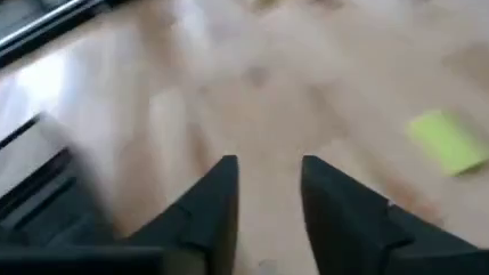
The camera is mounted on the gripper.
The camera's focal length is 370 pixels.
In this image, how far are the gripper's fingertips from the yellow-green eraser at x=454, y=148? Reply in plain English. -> Something like 15.8 cm.
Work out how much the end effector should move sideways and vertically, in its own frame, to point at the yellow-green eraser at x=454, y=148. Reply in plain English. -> The gripper should go 11.5 cm right and 4.0 cm down.
